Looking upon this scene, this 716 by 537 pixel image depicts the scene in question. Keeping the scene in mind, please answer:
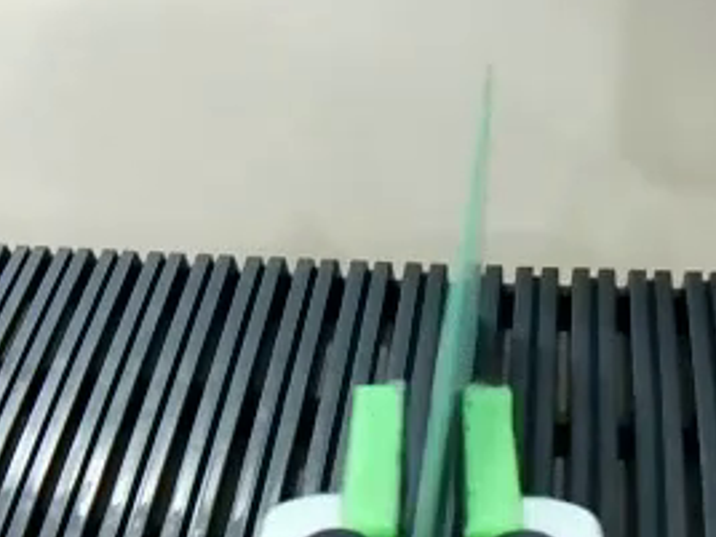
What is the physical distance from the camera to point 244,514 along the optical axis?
0.227 m

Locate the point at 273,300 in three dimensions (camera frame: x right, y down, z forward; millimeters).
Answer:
(-24, 9, 273)

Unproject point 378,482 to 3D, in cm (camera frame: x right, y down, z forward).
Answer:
(0.3, 2.9, 13.0)

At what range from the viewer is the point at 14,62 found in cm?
41.3

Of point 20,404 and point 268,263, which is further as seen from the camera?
point 268,263

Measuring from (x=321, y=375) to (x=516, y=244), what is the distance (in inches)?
3.25

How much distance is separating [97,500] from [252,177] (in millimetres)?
141

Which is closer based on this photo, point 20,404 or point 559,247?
point 20,404

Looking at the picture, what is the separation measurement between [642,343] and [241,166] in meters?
0.163

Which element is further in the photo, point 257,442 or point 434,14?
point 434,14

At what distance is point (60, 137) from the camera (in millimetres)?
372

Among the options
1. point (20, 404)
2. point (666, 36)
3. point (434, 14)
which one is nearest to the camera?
point (20, 404)

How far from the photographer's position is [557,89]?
34.9 cm

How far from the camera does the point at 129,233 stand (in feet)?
1.077

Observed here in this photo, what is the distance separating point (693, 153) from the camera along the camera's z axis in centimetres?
31.6

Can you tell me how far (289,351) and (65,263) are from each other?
3.29 inches

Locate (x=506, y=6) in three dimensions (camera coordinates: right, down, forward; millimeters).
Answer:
(62, -110, 390)

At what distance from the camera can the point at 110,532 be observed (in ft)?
0.747

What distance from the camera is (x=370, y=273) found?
275 mm

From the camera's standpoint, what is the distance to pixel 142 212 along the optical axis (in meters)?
0.336

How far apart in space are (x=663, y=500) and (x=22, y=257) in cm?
20.5

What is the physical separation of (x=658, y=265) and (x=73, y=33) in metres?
0.286

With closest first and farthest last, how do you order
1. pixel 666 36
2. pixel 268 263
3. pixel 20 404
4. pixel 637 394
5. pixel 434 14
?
pixel 637 394, pixel 20 404, pixel 268 263, pixel 666 36, pixel 434 14
